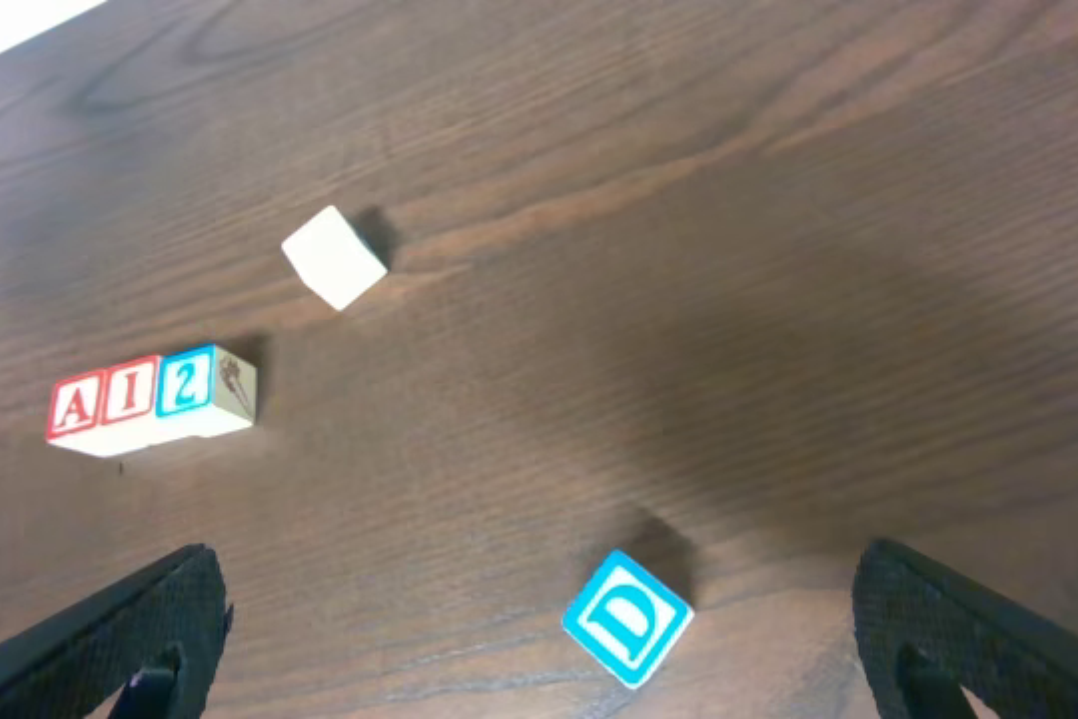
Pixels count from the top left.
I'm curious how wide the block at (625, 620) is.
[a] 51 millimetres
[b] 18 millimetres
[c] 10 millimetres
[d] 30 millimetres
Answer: [d]
